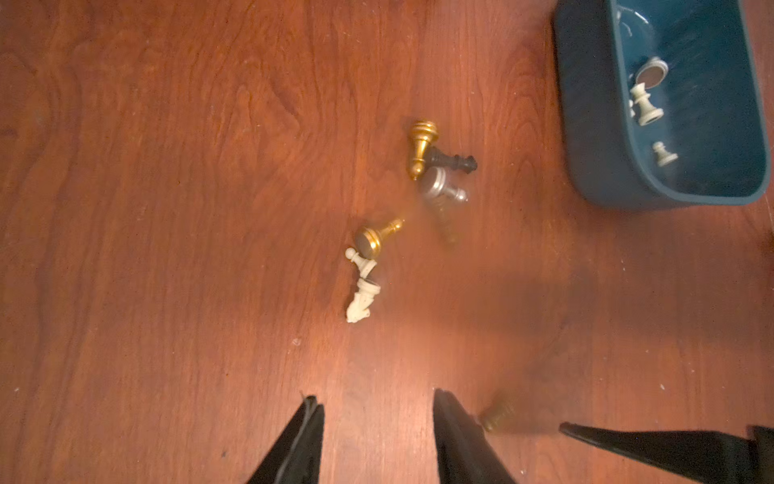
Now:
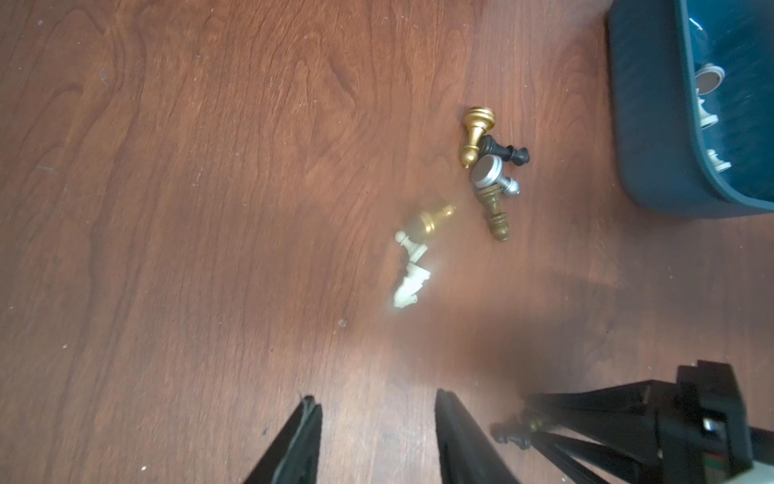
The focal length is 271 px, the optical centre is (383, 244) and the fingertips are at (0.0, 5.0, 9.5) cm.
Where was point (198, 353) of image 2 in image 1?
[153, 384]
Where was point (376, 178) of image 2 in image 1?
[324, 197]
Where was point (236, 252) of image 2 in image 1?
[185, 282]
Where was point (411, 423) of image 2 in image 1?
[370, 432]
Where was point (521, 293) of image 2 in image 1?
[475, 297]
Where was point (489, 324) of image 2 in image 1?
[444, 330]
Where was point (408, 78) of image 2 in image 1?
[352, 94]
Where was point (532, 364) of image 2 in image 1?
[488, 365]
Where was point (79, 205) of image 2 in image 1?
[22, 249]
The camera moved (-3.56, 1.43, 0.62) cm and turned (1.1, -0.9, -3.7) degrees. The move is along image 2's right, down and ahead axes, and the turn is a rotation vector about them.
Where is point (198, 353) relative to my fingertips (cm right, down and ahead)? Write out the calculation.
Same point in image 1: (153, 384)
Lens distortion: small
Without the rotation = (153, 384) rotated by (-1.1, 0.9, 3.7) degrees = (149, 374)
Disparity in x = 149 - 198 = -49 px
Pixels from centre = 149 - 383 = -234 px
Depth = (focal length * move right - pixels from centre * move ahead) / disparity = (271 * (-3.56) - (-234) * 0.62) / (-49) = (-964.76 - (-145.08)) / (-49) = -819.68 / (-49) = 16.7 cm
Right of the camera: about -11.4 cm
Down from the camera: about 6.3 cm
Offset = (right, down, depth) - fingertips = (-11.4, 6.3, 16.7) - (0.0, 5.0, 9.5) = (-11.4, 1.3, 7.2) cm
Would closing now pinch that exact spot? no
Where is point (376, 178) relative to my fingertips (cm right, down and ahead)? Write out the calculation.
Same point in image 1: (324, 197)
Lens distortion: small
Without the rotation = (324, 197) rotated by (-1.1, 0.9, 3.7) degrees = (332, 199)
Disparity in x = 332 - 376 = -44 px
Pixels from centre = 332 - 383 = -51 px
Depth = (focal length * move right - pixels from centre * move ahead) / disparity = (271 * (-3.56) - (-51) * 0.62) / (-44) = (-964.76 - (-31.62)) / (-44) = -933.14 / (-44) = 21.2 cm
Right of the camera: about -0.5 cm
Down from the camera: about -4.9 cm
Offset = (right, down, depth) - fingertips = (-0.5, -4.9, 21.2) - (0.0, 5.0, 9.5) = (-0.5, -9.9, 11.7) cm
Would closing now pinch that exact spot? no
